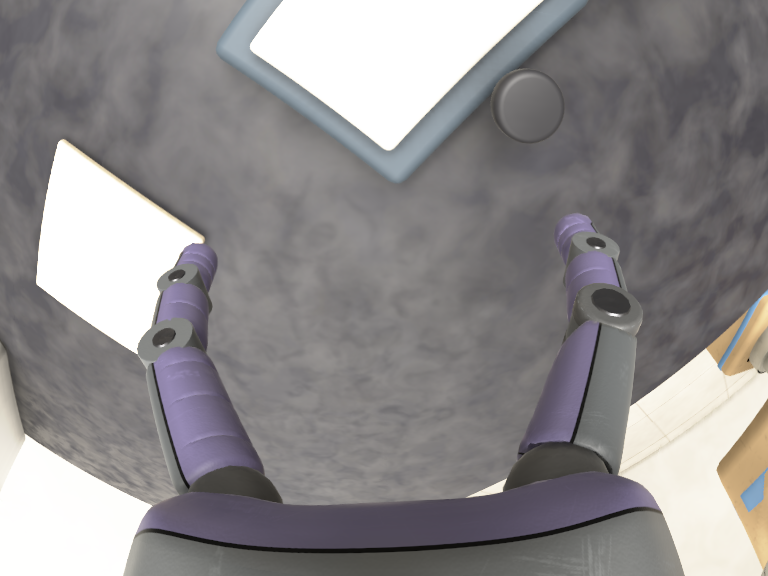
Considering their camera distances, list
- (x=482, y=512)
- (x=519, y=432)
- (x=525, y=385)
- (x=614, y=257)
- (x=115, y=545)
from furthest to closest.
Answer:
(x=115, y=545) > (x=519, y=432) > (x=525, y=385) > (x=614, y=257) > (x=482, y=512)

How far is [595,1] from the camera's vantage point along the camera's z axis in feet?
0.475

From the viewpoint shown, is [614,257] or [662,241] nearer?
[614,257]

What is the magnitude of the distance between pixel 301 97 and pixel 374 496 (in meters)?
0.511

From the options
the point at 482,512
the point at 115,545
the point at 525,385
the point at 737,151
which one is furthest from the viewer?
the point at 115,545

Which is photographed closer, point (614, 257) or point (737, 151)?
point (614, 257)

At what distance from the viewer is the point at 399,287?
26.2 cm

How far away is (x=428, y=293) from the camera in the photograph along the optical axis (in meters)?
0.266

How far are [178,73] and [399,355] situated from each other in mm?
262

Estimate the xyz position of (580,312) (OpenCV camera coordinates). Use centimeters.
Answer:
(4.9, 0.6, 8.3)

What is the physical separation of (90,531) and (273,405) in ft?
4.371

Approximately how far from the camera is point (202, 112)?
0.184 meters

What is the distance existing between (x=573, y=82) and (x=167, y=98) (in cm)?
24.3

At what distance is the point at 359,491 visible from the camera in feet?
1.546

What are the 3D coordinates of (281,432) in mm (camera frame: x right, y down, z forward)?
(-112, 158, 375)

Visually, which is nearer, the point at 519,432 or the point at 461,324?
the point at 461,324

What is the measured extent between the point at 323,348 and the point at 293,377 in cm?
4.9

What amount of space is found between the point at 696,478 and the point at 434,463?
9.552 ft

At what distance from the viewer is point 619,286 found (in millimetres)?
90

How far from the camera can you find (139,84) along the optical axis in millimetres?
168

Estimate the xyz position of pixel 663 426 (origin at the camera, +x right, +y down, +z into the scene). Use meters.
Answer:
(1.978, 0.980, 1.977)

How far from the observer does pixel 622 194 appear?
0.718 ft

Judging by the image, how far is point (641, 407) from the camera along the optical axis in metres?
1.775
